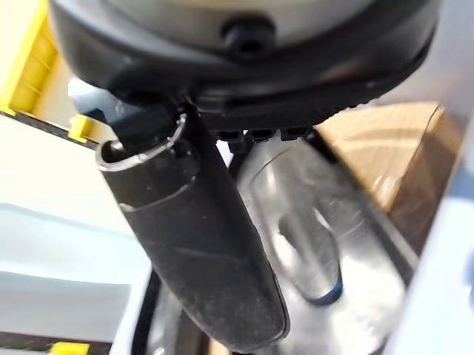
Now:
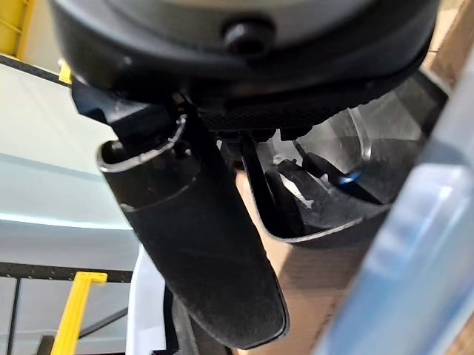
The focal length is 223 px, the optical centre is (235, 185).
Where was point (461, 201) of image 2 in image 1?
out of view
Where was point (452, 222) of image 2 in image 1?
out of view
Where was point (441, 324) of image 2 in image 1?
out of view
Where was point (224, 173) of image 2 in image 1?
on the gripper
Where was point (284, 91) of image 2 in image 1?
on the gripper
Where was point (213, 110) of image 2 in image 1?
on the gripper
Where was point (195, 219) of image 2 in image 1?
on the gripper
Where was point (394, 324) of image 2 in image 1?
out of view
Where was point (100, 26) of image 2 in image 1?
on the gripper
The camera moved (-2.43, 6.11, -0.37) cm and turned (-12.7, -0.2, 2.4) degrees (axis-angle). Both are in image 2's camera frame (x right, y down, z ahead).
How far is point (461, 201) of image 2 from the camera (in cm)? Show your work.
Same point in image 1: out of view, so can't triangulate
Depth by eye ≈ 7.2 cm
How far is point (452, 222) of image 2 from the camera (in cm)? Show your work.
Same point in image 1: out of view, so can't triangulate
Depth by eye ≈ 7.4 cm
